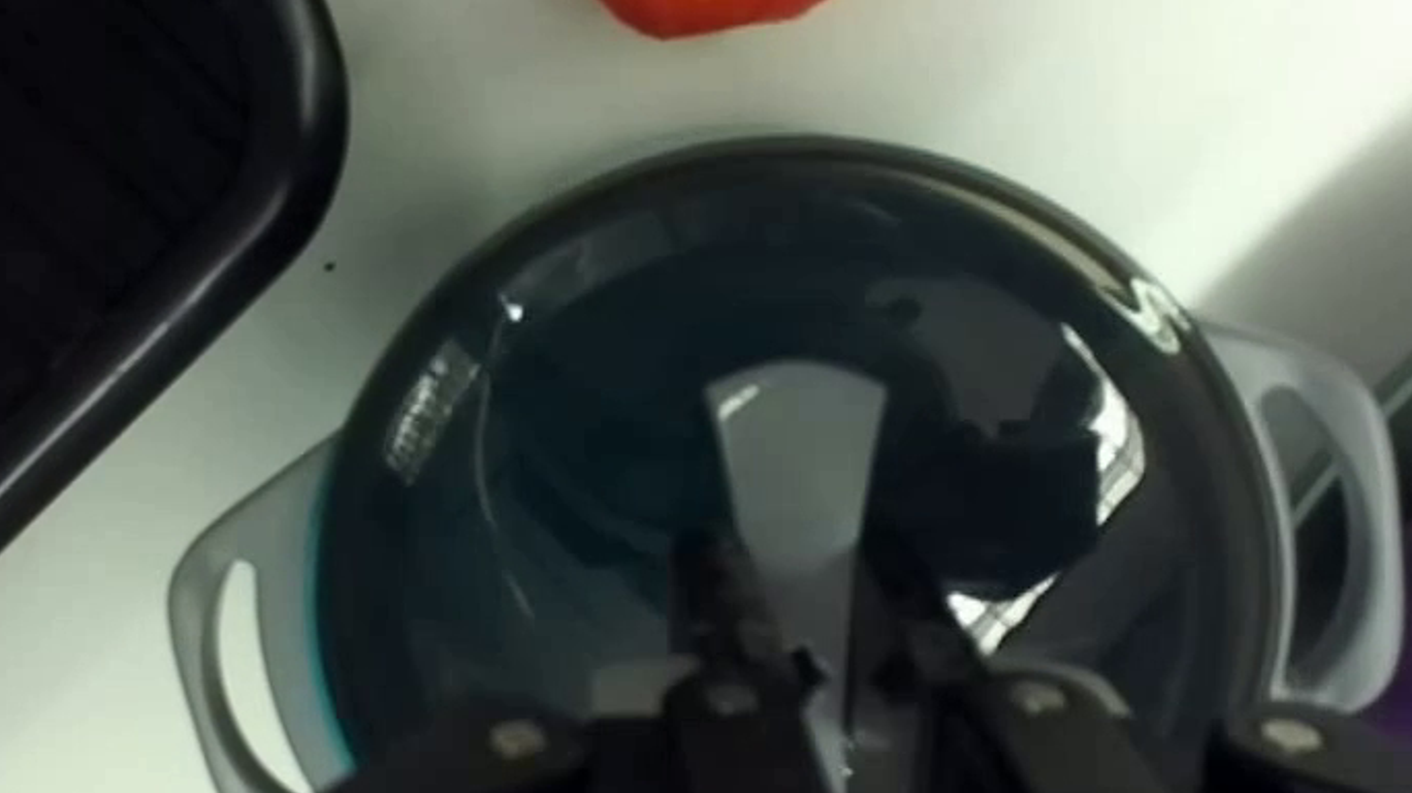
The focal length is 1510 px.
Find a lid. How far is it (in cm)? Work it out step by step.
Position in the image: (799, 341)
Edge pixels: (337, 450), (1258, 450)
Apparent size = 1258 − 337 = 921 px
Physical size ≈ 10.6 cm
Distance = focal length × physical size ÷ apparent size = 1510 × 10.6 ÷ 921 = 17.4 cm
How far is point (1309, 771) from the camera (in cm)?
11.5
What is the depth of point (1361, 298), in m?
0.244
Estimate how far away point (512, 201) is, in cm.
25.0
